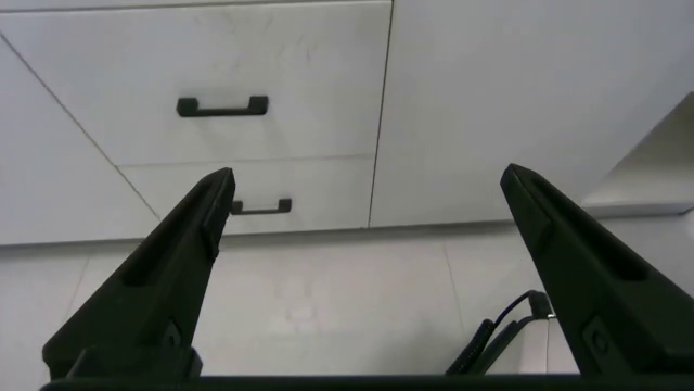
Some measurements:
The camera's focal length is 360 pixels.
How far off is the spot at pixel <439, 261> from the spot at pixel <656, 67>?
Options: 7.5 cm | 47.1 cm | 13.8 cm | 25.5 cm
47.1 cm
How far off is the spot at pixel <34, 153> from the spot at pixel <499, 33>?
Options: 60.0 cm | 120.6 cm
60.0 cm
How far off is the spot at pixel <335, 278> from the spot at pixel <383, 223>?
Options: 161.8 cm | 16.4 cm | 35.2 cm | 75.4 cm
16.4 cm
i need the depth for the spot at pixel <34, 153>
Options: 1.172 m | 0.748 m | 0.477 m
0.477 m
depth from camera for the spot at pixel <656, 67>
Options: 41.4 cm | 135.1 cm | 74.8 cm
41.4 cm
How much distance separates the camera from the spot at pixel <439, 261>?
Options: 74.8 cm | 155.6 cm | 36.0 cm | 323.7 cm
74.8 cm
